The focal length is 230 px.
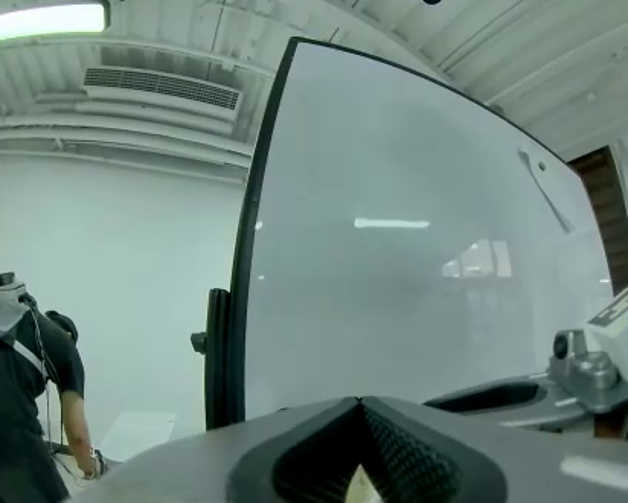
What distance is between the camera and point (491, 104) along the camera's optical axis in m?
1.223

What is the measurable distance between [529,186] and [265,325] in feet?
2.195

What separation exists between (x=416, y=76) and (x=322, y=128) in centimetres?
35.1

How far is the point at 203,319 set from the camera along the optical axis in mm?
1810

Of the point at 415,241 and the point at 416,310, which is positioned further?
the point at 415,241

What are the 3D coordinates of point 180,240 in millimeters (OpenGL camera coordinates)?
(-1172, 116, -1933)

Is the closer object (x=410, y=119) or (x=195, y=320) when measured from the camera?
(x=410, y=119)

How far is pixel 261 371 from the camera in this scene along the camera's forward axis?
22.4 centimetres

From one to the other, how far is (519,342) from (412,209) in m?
0.309

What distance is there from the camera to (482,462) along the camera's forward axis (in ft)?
0.109

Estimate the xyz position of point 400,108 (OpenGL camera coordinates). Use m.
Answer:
(0.160, 0.285, -0.400)

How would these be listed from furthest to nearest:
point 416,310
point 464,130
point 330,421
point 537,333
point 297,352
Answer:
point 464,130 → point 537,333 → point 416,310 → point 297,352 → point 330,421

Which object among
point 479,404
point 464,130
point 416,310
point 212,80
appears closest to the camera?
point 479,404

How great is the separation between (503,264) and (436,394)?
0.264 m

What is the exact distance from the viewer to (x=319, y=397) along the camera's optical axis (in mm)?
225

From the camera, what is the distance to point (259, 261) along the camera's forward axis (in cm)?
26.2

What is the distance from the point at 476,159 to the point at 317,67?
0.372m

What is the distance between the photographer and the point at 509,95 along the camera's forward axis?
1.181 metres

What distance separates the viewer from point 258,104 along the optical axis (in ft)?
5.733

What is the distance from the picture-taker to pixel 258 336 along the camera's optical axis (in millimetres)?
235

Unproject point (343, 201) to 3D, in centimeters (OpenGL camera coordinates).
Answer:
(3.9, 6.7, -30.6)

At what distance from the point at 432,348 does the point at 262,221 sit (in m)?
0.273
